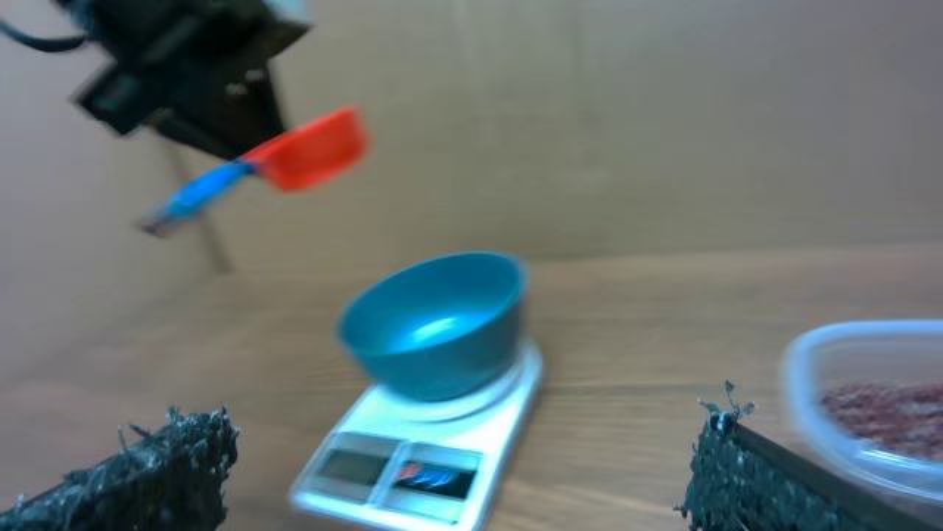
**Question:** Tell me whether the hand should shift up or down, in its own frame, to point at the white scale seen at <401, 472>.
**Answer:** Down

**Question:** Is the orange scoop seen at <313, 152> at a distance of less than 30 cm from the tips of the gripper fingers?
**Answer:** Yes

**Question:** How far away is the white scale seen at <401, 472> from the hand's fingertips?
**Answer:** About 28.2 cm

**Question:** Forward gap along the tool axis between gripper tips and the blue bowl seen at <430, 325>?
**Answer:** About 33.9 cm

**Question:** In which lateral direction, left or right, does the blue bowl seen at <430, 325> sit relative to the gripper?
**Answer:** Left

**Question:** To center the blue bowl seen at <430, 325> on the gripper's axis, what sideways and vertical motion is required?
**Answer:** Left: 3.9 cm, then down: 18.5 cm

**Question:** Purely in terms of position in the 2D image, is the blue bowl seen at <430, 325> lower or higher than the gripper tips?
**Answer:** Higher

